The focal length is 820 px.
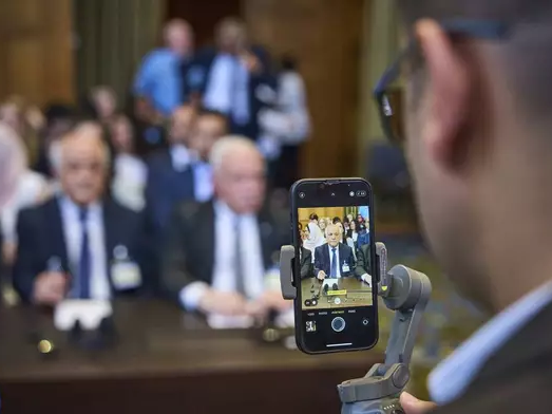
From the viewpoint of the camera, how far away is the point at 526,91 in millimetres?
520

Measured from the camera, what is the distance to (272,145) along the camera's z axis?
6531mm

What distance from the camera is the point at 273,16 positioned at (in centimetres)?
810

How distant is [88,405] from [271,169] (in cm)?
493

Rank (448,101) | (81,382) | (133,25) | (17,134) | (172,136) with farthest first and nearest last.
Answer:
1. (133,25)
2. (17,134)
3. (172,136)
4. (81,382)
5. (448,101)

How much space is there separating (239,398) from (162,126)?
3862 millimetres

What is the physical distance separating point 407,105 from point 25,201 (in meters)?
3.70

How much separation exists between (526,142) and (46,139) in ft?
15.4

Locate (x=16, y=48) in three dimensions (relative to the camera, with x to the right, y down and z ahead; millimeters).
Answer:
(-2367, -1448, 7496)

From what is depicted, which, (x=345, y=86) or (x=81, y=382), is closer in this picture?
(x=81, y=382)

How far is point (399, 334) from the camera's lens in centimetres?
76

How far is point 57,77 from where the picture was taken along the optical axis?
752cm

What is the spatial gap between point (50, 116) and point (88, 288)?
257 cm

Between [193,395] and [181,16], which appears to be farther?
[181,16]

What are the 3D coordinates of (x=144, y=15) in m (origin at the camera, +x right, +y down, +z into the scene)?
(-1.23, -1.79, 7.67)

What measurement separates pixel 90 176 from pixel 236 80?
3511 millimetres

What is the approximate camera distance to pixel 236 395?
5.99 ft

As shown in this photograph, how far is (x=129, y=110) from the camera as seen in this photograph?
618cm

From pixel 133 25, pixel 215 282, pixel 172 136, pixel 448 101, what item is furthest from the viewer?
pixel 133 25

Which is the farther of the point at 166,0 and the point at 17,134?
the point at 166,0

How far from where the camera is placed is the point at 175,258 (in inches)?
109

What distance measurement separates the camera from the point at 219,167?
278cm

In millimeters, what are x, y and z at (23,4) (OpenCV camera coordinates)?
(-2283, -1829, 7441)
